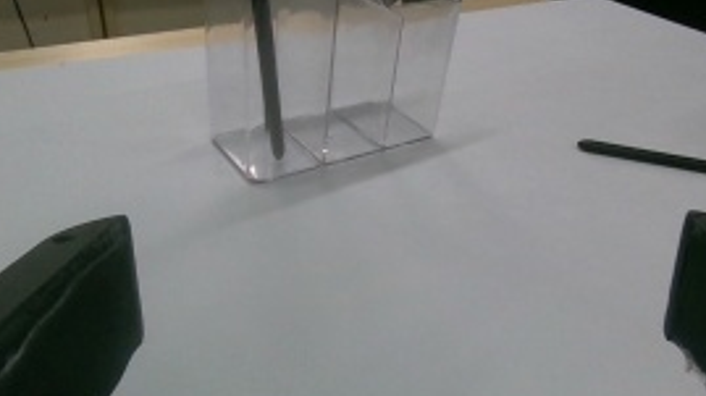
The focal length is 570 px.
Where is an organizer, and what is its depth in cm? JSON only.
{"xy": [363, 22], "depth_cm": 27.6}
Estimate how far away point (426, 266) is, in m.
0.256
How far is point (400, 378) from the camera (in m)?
0.204
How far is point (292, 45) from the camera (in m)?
0.260
